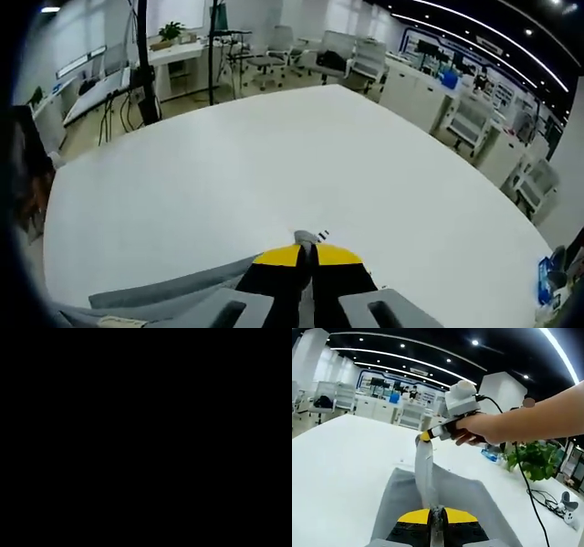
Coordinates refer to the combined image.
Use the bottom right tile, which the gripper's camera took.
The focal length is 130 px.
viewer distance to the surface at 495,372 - 350.2 cm
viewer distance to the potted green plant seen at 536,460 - 60.2 cm
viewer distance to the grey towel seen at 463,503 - 35.3 cm
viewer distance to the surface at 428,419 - 277.2 cm
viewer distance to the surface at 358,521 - 18.3 cm
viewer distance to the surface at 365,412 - 237.1 cm
